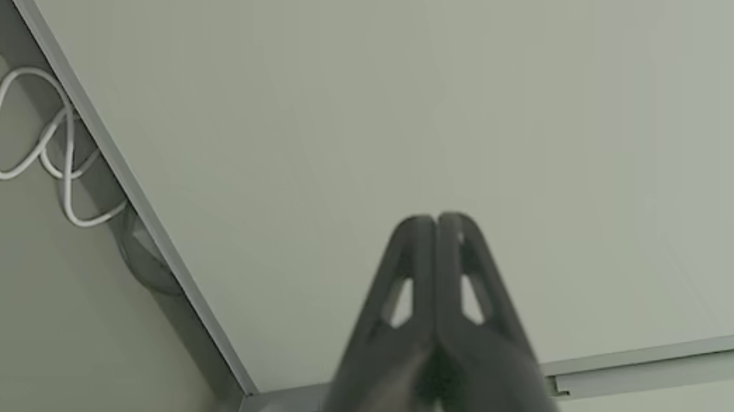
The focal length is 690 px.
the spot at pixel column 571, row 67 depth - 0.673 m
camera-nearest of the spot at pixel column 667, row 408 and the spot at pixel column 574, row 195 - the spot at pixel column 574, row 195
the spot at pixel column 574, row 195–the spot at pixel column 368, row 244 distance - 0.251 m
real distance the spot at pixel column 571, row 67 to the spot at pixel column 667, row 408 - 0.527 m
